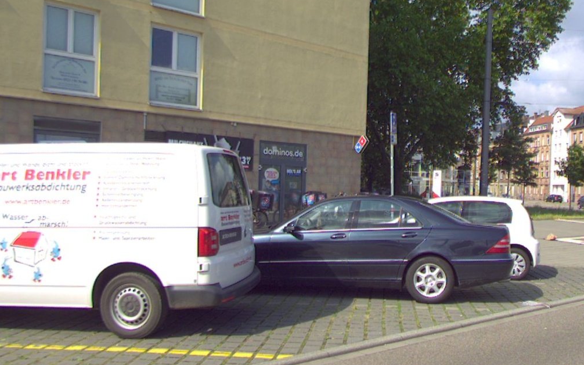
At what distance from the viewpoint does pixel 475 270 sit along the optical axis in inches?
295

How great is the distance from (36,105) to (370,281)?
10.8 metres

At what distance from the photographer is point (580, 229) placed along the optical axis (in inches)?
875

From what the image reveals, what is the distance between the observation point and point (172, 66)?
17.2 metres

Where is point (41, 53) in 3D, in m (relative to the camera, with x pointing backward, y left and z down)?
(-15.13, 6.27, -3.14)

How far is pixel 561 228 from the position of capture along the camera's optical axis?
73.1ft

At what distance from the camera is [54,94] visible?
1517cm

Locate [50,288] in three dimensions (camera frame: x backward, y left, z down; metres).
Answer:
(-5.72, 2.31, 0.98)

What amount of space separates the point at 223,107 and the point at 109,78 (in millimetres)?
3466

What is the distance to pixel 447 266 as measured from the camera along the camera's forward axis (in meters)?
7.46

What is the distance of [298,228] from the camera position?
8.26 metres

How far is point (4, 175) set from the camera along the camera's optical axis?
587cm

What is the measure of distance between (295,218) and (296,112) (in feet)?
34.2

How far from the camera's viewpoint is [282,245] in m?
7.98

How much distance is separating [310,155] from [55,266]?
48.7 ft

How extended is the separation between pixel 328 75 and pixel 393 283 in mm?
13506

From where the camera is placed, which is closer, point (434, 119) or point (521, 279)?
point (521, 279)

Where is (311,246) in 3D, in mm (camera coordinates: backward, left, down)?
(-7880, -277, 847)

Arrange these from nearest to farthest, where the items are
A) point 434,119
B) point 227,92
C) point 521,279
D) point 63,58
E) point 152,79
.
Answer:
point 521,279, point 63,58, point 152,79, point 227,92, point 434,119

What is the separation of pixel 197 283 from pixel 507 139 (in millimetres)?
28071

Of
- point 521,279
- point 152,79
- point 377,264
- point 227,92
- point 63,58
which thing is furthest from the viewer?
point 227,92

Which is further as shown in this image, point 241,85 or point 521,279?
point 241,85

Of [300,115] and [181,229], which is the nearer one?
[181,229]
